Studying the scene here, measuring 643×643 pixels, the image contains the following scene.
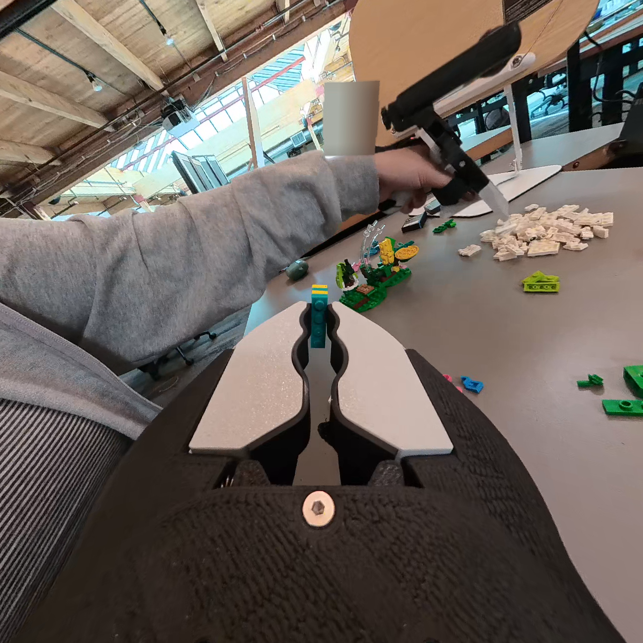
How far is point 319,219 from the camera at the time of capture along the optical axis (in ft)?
1.026

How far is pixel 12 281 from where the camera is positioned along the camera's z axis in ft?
0.794

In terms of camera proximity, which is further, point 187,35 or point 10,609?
point 187,35

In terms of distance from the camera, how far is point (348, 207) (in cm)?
31.7

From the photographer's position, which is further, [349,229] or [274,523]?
[349,229]

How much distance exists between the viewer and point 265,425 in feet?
0.227

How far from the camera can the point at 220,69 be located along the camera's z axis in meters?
4.794

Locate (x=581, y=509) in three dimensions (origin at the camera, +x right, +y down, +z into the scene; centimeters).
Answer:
(11.7, 8.4, 12.1)

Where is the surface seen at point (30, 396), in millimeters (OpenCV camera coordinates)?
(-236, 61, 219)

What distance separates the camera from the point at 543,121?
3.529 meters

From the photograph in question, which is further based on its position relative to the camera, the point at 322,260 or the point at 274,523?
the point at 322,260

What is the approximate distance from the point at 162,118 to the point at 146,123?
0.318m

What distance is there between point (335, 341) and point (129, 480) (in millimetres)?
68

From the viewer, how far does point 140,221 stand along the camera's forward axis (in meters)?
0.289

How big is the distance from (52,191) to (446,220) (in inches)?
275.81

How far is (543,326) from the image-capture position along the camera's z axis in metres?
0.209

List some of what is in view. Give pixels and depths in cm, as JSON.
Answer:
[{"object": "yellow cap", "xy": [319, 292], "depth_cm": 13.4}]

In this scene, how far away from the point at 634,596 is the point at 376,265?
1.352 feet
